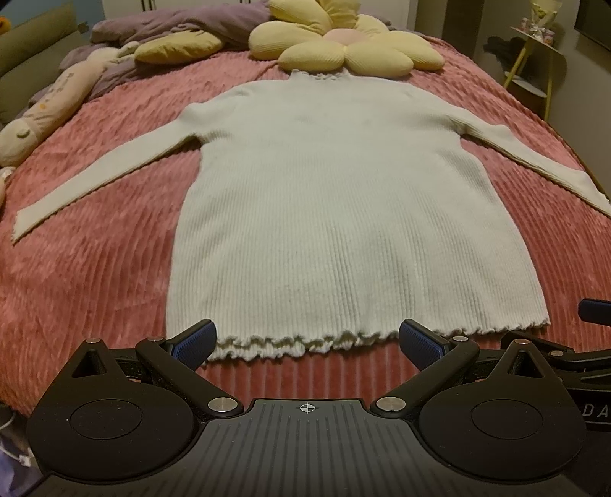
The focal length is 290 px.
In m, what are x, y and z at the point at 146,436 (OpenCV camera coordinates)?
(-0.034, 0.039, 0.044)

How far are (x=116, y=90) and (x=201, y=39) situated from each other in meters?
0.300

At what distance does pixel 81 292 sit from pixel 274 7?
0.805 m

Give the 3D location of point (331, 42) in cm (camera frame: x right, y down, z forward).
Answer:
(6.1, -50.5, 55.1)

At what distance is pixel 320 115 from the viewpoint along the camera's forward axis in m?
0.411

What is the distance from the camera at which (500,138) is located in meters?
0.374

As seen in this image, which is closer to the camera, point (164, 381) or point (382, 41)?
point (164, 381)

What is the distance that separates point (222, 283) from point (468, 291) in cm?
22.3

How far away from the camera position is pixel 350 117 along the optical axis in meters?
0.408

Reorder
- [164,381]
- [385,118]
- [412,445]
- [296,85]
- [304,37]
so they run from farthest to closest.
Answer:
1. [304,37]
2. [296,85]
3. [385,118]
4. [164,381]
5. [412,445]

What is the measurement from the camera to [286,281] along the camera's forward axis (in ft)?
0.776

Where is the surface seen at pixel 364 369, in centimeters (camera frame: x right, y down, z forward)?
(4.5, 9.1, 20.8)

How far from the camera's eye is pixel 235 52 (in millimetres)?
705

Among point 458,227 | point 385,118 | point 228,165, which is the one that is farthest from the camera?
point 385,118

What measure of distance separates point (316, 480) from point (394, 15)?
246.6 cm

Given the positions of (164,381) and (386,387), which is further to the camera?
(386,387)

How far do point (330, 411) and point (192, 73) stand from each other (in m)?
0.814

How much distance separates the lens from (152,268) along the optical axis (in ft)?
0.857

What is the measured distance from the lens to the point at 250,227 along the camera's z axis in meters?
0.270

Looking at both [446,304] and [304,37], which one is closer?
[446,304]

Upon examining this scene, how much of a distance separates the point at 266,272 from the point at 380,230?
0.111 m

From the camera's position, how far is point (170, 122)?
17.22 inches

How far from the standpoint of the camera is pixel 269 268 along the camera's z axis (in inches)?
9.60
